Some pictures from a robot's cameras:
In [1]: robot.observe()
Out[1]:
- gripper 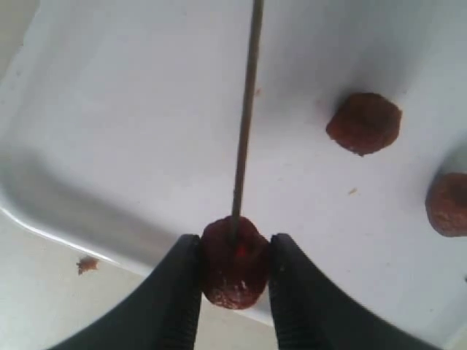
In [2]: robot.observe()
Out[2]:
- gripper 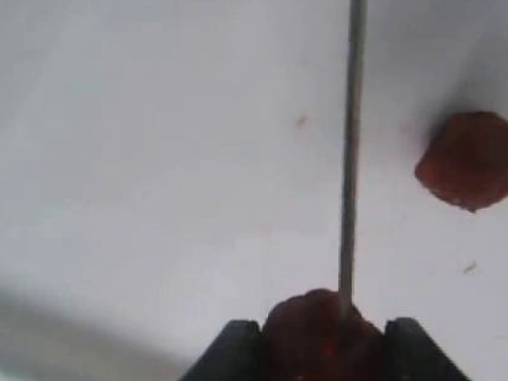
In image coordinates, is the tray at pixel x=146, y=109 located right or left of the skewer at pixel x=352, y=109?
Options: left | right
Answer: left
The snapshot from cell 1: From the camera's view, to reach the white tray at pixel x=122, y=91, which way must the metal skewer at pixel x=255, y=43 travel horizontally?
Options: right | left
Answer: left
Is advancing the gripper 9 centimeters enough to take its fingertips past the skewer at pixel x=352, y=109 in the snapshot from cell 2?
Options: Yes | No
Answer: Yes
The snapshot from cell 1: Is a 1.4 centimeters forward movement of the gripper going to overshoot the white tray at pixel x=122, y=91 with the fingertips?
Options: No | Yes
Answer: No
